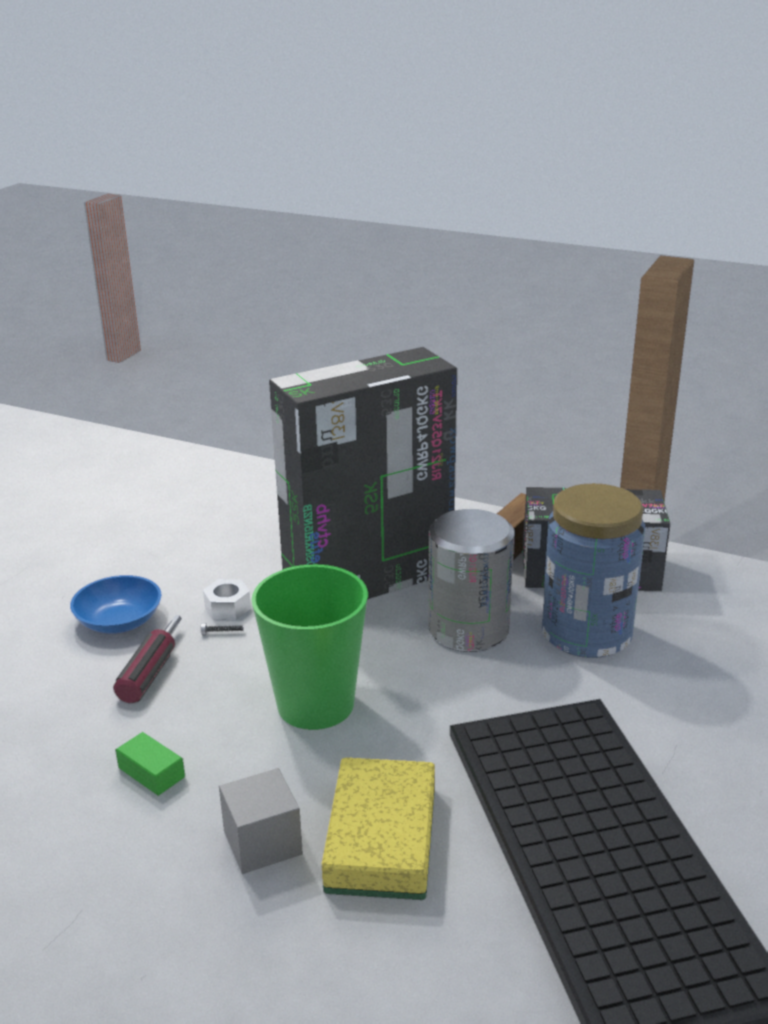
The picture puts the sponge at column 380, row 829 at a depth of 78.2 cm.
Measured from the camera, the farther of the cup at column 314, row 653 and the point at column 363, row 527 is the point at column 363, row 527.
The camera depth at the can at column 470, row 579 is 96.3 cm.
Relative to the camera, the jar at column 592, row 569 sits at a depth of 94.4 cm.
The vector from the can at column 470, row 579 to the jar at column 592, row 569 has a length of 10.3 cm.
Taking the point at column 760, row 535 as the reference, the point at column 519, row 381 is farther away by 94.1 cm.
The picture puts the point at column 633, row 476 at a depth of 258.3 cm.
